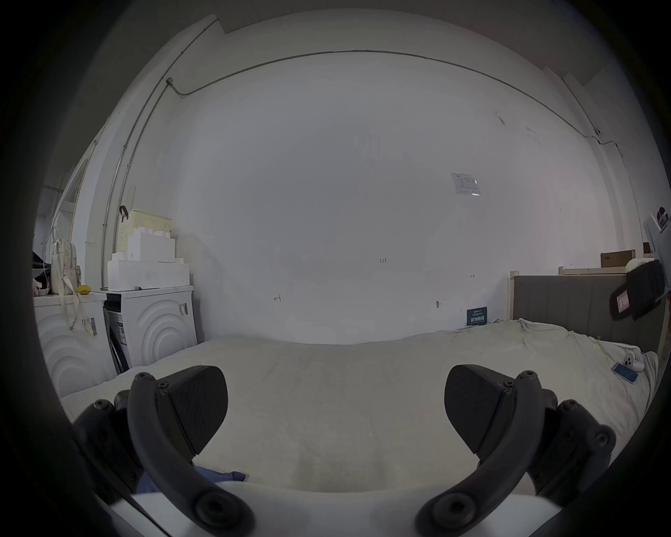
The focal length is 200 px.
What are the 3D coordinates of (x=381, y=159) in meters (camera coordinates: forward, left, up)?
(1.161, -0.301, 0.724)

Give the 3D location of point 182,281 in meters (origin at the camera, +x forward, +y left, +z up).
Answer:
(1.061, 1.021, -0.081)

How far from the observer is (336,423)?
1.340 feet

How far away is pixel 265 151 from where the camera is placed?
3.978 feet

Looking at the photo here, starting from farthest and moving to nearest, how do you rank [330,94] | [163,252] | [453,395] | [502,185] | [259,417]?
1. [330,94]
2. [502,185]
3. [163,252]
4. [259,417]
5. [453,395]

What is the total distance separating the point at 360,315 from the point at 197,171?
169.2 cm

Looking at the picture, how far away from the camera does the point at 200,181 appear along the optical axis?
1.245m

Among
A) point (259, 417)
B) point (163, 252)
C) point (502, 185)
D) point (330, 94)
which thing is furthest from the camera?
point (330, 94)

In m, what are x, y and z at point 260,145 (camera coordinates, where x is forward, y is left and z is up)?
(1.217, 0.563, 0.916)

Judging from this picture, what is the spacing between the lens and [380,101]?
3.842 ft

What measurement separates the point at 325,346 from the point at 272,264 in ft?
1.922

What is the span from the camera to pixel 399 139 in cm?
115.7

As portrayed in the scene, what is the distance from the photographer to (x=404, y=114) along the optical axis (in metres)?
1.157

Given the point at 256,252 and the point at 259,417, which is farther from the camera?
the point at 256,252

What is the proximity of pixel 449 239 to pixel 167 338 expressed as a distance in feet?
5.904

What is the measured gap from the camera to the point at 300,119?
47.41 inches

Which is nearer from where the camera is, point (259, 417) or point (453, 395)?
point (453, 395)

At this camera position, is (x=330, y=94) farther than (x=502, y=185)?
Yes

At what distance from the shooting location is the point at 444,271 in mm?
1120

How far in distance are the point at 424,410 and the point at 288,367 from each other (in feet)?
1.822

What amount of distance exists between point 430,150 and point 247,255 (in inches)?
57.04

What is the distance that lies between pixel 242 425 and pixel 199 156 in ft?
6.169

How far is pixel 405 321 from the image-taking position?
1123 mm
